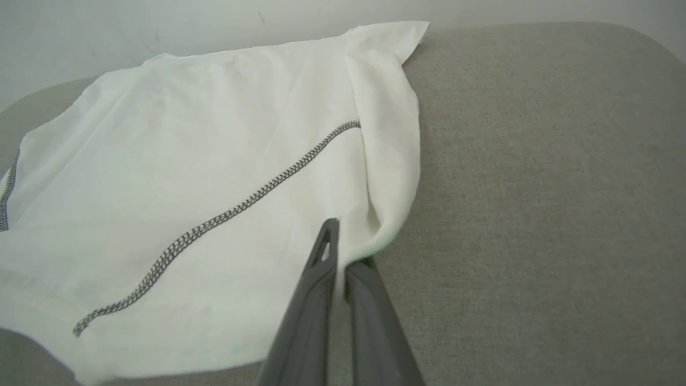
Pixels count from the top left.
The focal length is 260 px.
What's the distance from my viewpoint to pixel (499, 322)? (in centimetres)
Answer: About 14.2 centimetres from the camera.
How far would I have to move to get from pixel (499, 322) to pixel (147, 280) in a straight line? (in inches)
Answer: It comes to 8.7 inches.
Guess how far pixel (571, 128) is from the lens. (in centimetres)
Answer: Somewhere near 20.7 centimetres.
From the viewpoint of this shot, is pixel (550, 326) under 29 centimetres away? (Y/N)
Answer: Y.
